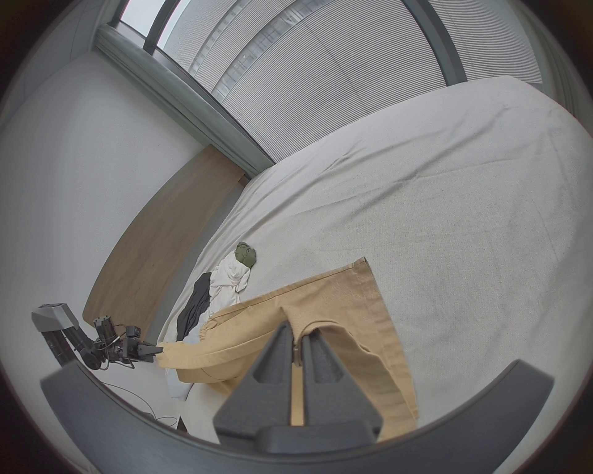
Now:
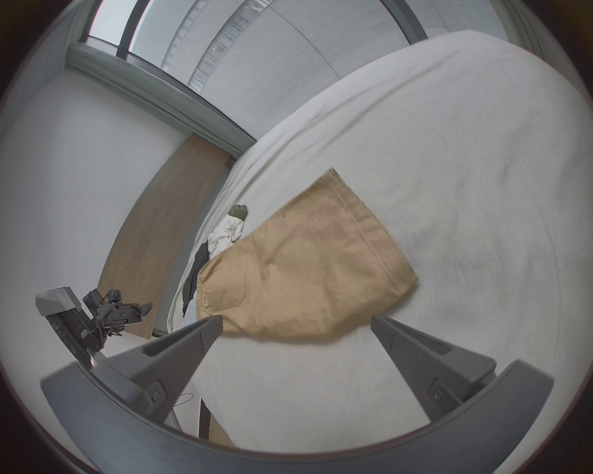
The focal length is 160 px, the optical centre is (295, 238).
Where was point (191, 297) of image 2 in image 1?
[187, 333]
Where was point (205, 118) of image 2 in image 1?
[224, 131]
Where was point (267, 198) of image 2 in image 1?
[280, 253]
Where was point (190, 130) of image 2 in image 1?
[208, 141]
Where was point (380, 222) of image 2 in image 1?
[407, 357]
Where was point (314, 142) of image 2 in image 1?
[342, 199]
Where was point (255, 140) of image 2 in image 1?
[273, 162]
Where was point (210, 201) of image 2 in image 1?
[217, 220]
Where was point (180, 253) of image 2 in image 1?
[180, 271]
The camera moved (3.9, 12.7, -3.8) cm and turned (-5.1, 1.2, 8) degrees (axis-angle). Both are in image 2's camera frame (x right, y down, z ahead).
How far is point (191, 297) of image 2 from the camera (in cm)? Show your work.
Match in image 1: (187, 333)
Lens distortion: too large to triangulate
Estimated depth ≈ 50.0 cm
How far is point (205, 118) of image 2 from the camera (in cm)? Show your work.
Match in image 1: (224, 131)
Lens distortion: too large to triangulate
Estimated depth ≈ 92.3 cm
